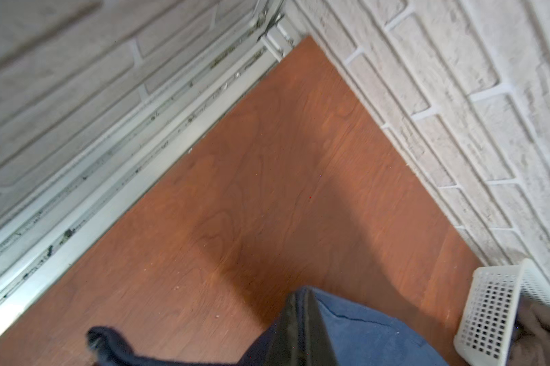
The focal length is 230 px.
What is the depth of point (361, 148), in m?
0.45
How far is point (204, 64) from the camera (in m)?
0.37
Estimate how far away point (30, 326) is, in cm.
22.8
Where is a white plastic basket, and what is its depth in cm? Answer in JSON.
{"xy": [482, 339], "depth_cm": 47.4}
